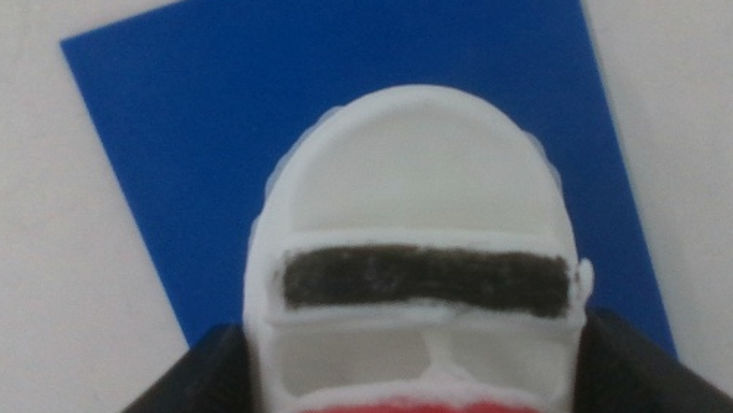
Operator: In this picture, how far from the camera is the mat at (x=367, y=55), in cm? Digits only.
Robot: 13.8
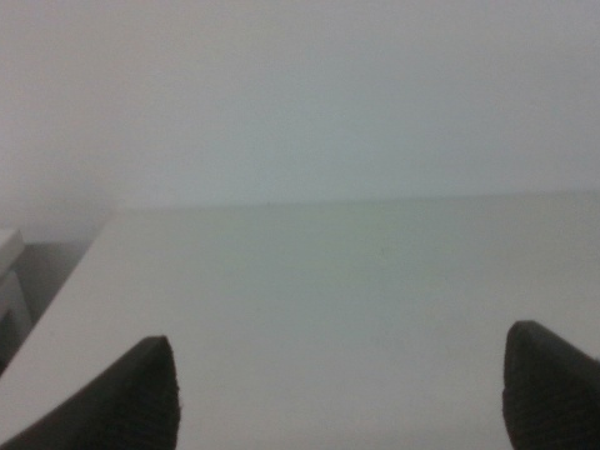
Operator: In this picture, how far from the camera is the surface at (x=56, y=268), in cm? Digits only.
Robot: 70.1
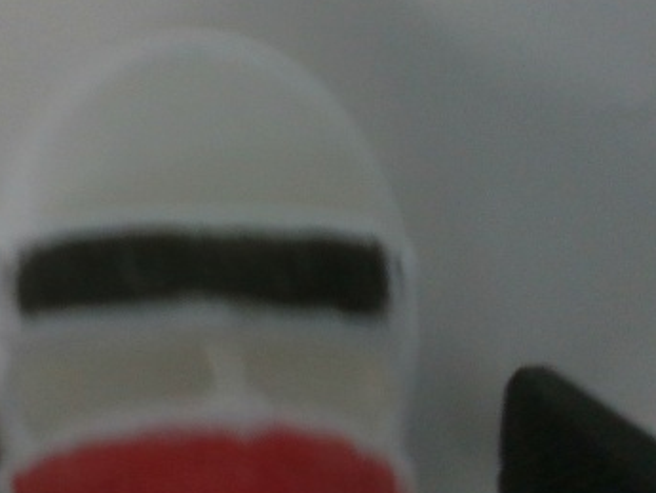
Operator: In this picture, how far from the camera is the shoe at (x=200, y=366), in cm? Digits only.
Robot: 9.5
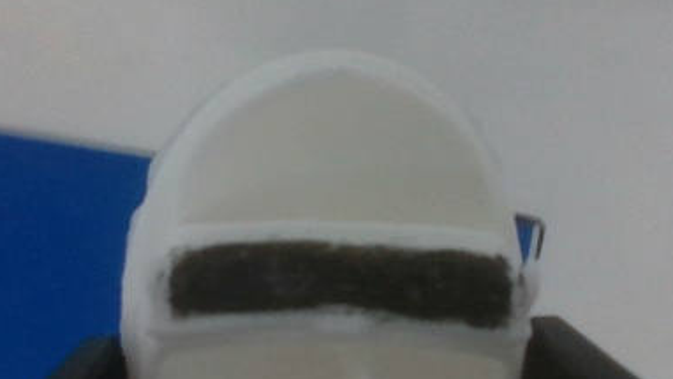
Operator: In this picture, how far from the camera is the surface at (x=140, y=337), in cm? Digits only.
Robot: 9.3
